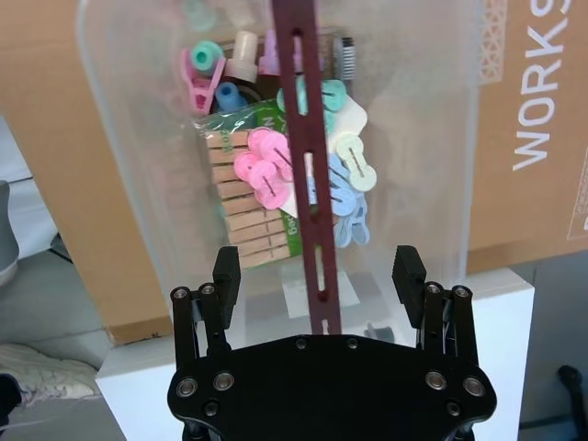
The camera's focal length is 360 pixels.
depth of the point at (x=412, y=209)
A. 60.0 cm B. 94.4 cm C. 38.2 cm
C
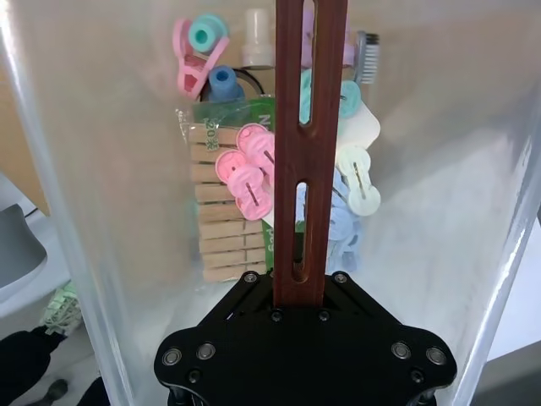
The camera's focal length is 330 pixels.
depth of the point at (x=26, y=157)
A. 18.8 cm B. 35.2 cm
B
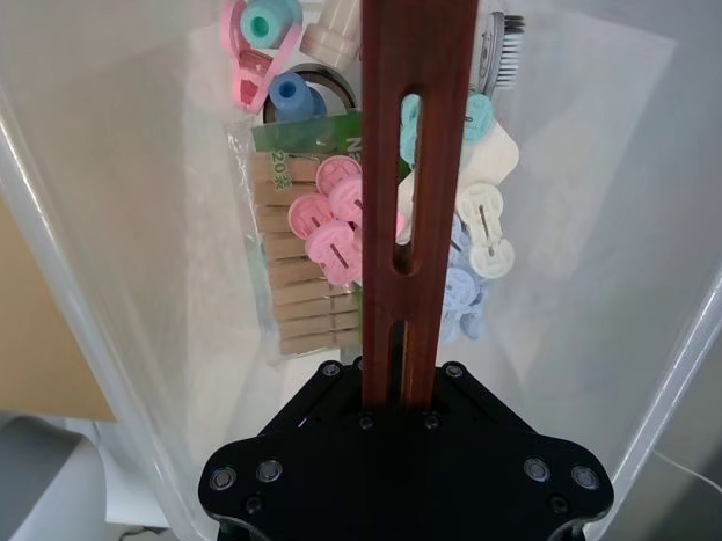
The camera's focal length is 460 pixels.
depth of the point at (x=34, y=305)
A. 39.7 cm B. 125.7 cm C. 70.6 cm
A
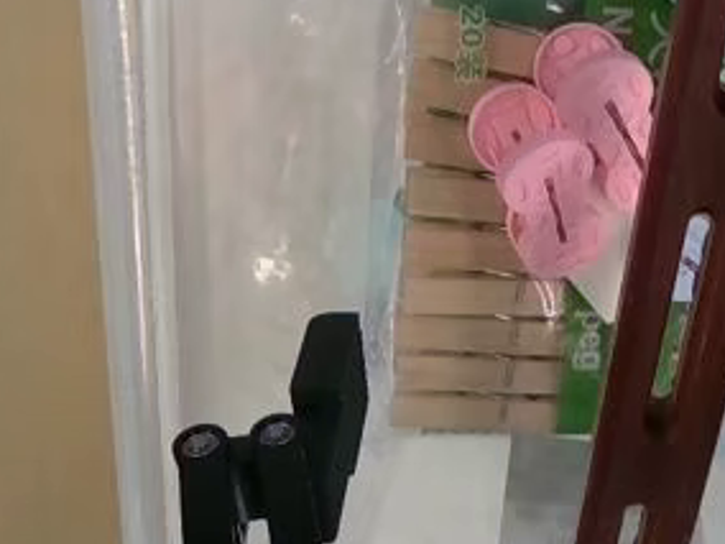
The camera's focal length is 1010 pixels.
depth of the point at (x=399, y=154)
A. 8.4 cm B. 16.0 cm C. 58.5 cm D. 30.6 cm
D
